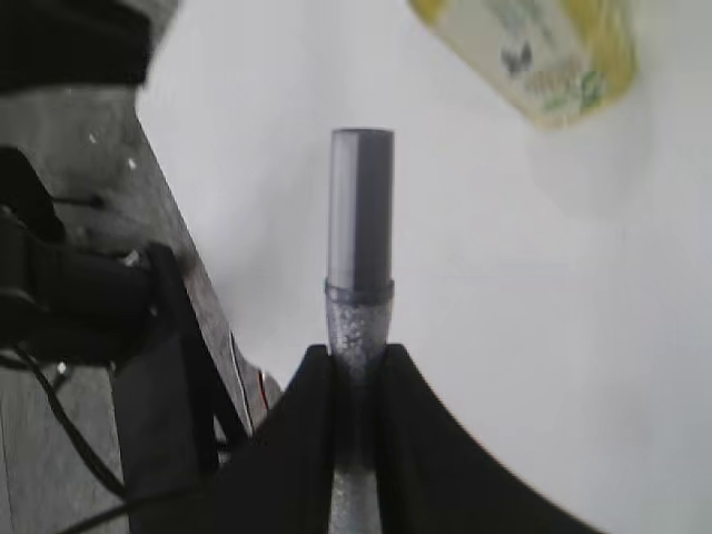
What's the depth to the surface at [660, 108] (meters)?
Approx. 0.303 m
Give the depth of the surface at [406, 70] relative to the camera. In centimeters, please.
Approx. 44.8 cm
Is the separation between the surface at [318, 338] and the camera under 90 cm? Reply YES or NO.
YES
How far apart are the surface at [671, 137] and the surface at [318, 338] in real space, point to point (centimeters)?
Approx. 27.9 cm
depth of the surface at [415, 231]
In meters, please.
Approx. 0.398 m
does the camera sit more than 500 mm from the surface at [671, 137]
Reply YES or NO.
NO
